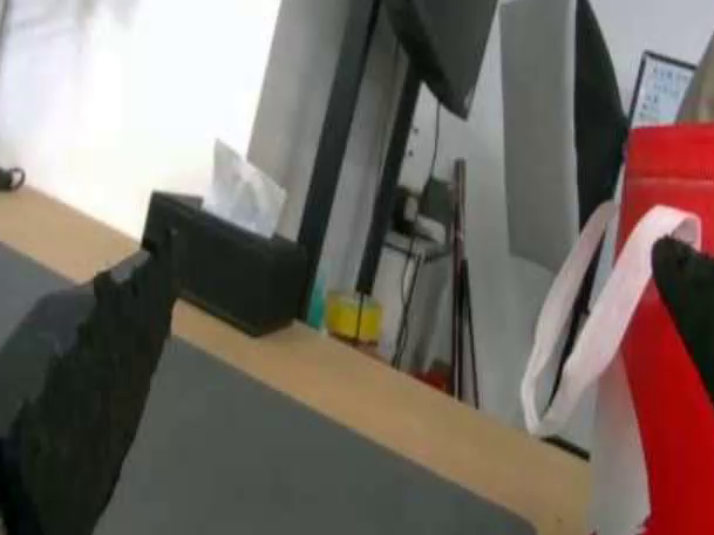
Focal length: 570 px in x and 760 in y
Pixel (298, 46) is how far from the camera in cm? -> 101.1 cm
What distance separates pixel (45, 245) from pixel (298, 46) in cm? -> 47.2 cm
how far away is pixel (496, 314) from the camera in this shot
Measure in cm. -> 308.3 cm
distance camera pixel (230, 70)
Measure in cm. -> 95.3 cm
